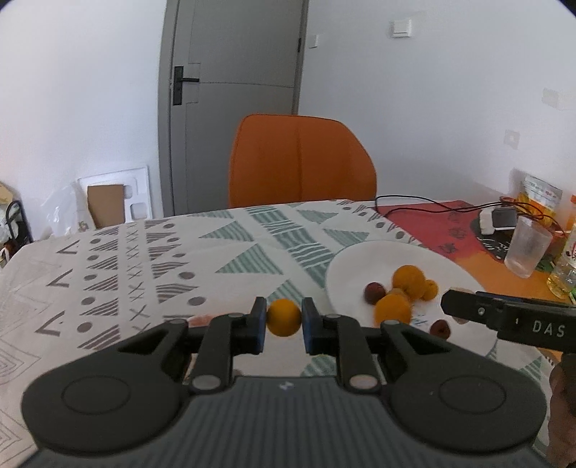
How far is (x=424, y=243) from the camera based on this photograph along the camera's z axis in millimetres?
443

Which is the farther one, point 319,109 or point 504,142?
point 319,109

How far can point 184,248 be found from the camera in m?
0.347

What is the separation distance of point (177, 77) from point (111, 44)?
18.79 inches

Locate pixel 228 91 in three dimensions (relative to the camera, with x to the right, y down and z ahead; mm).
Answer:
(-341, -876, 1381)

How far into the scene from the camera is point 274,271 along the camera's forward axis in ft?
1.053

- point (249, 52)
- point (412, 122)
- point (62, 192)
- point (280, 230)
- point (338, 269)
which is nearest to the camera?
point (338, 269)

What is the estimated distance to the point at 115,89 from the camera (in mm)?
1081

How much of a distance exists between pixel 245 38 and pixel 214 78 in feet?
1.051

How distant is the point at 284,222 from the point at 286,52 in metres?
1.495

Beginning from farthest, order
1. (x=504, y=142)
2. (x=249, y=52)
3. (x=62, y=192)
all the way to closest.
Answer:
(x=249, y=52), (x=62, y=192), (x=504, y=142)

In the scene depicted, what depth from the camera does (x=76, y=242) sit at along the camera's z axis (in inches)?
12.99

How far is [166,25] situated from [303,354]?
5.427 ft

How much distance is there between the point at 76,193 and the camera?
3.703ft

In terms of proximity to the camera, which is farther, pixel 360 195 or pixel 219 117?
pixel 219 117

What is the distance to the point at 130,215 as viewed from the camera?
4.704ft

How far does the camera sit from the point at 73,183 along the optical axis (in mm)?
1135

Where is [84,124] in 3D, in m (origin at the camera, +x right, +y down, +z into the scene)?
(-1.134, -0.653, 1.083)

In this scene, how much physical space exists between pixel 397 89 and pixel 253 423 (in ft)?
3.865

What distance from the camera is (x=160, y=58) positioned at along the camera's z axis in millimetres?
1102

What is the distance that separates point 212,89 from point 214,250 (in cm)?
136.6

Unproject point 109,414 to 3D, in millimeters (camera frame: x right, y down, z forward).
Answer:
(-39, 39, 40)
